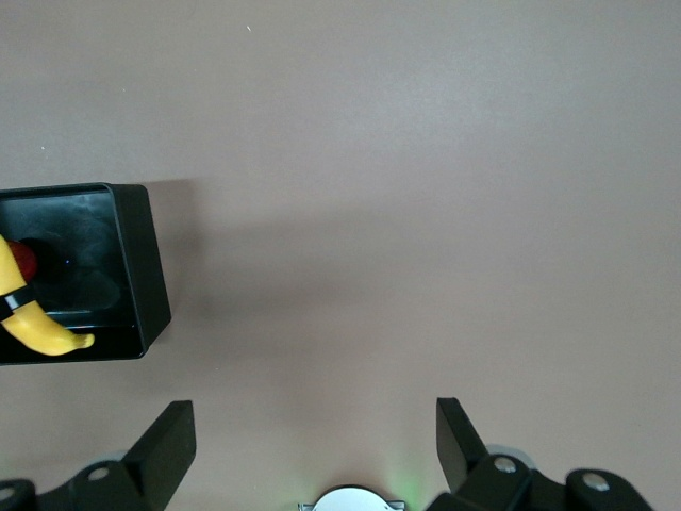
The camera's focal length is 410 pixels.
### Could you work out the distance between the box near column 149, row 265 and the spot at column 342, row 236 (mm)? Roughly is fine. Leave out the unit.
284

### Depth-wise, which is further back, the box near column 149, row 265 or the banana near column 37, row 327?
box

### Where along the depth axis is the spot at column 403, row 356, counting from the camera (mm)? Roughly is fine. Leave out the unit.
652

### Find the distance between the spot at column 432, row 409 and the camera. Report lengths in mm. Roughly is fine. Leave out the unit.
671

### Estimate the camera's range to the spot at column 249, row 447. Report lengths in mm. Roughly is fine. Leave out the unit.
711

